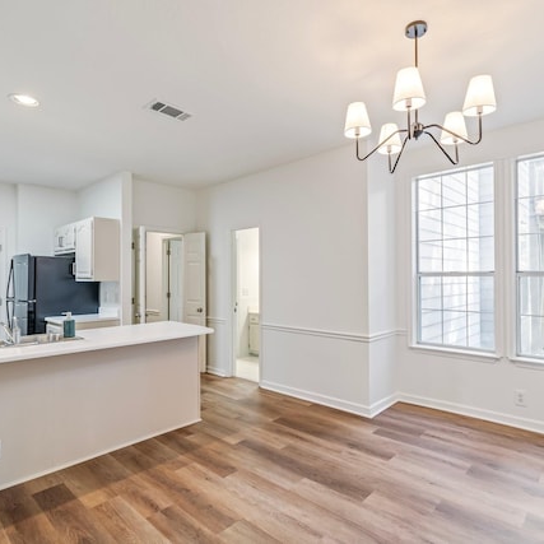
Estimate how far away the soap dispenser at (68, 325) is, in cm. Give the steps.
Opposite edges: (68, 311), (68, 338)
Physical span ~ 21.4 cm
Apparent span = 338 - 311 = 27 px
Focal length ~ 380 px
Distance from the camera = focal length * physical span / apparent span = 380 * 21.4 / 27 = 301.2 cm
